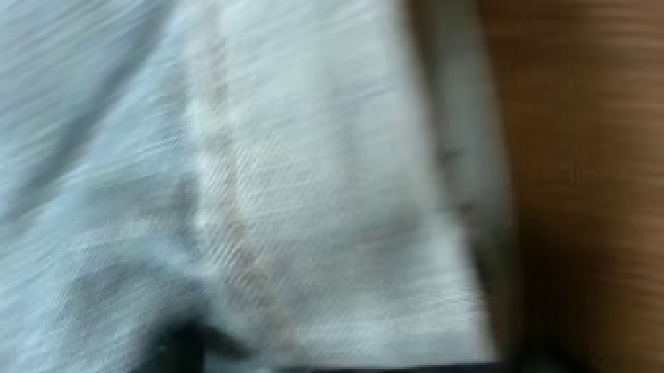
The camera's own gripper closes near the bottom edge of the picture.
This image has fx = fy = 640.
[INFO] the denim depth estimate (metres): 0.121
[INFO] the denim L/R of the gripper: left
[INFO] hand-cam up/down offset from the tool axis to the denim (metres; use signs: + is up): +0.019
